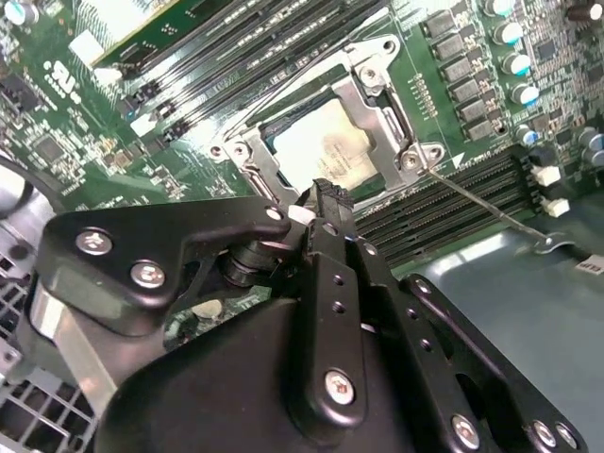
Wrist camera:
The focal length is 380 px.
Question: As seen in the photo, which lies farther from the camera: the spot at pixel (500, 344) or the spot at pixel (503, 190)?
Answer: The spot at pixel (503, 190).

Question: At what distance from the camera does the spot at pixel (591, 311) appear?
Answer: Around 0.156 metres.

Question: Distance of the spot at pixel (401, 233) from the lens?
Answer: Around 0.209 metres.

Question: If you stretched a string from the spot at pixel (503, 190) straight to the spot at pixel (502, 270), how long would it be?
Answer: Around 0.042 metres.

Question: Find out if the spot at pixel (502, 270) is farther than 0.4 metres from the camera
Answer: No.

Question: Distance of the spot at pixel (173, 213) from the lens?
Answer: Around 0.088 metres.

Question: Depth of the spot at pixel (568, 178) from the viewer?
Answer: Around 0.192 metres.

